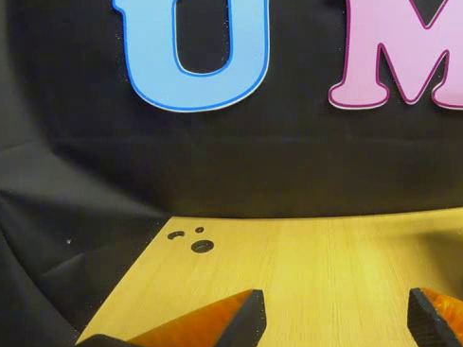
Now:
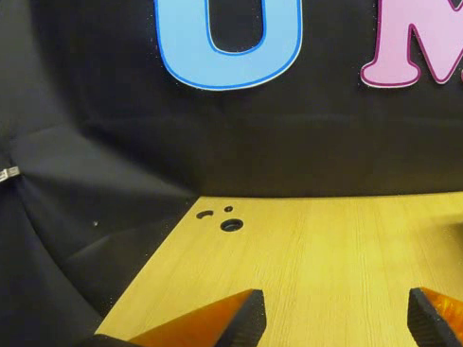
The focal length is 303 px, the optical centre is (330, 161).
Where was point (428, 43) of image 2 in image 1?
[397, 63]
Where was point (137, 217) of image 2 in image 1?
[109, 236]
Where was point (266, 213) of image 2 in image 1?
[237, 234]
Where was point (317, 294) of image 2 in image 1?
[288, 317]
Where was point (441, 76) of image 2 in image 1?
[411, 96]
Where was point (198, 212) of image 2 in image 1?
[169, 232]
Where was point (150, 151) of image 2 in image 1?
[120, 171]
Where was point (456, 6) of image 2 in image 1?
[427, 23]
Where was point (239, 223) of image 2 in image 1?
[209, 244]
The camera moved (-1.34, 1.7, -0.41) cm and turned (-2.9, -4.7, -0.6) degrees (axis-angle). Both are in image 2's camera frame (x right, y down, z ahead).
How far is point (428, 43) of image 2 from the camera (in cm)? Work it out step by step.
Match in image 1: (397, 63)
Lens distortion: too large to triangulate
Estimated depth ≈ 49.6 cm
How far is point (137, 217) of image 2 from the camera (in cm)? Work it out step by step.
Match in image 1: (109, 236)
Lens distortion: too large to triangulate
Estimated depth ≈ 67.6 cm
